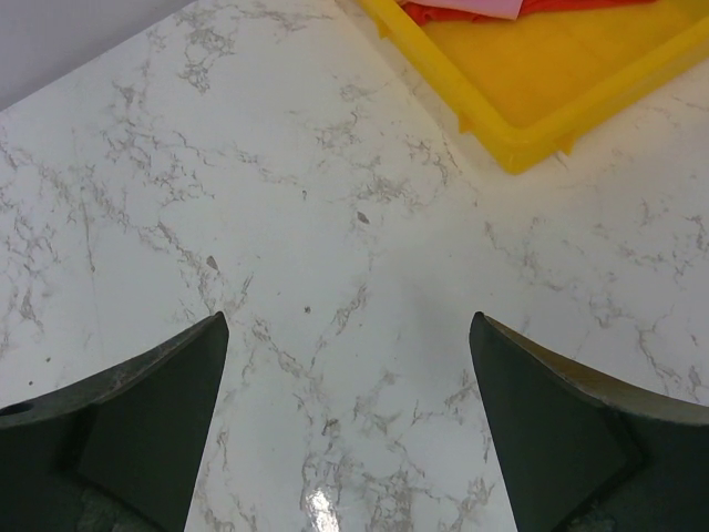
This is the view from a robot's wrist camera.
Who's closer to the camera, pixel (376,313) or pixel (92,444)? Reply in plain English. The nearer one is pixel (92,444).
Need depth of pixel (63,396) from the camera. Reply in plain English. 3.3 in or so.
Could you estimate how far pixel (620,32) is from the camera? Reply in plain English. I'd say 12.6 in.
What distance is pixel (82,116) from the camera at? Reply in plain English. 18.1 in from the camera.
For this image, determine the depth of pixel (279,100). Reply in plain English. 15.5 in or so.
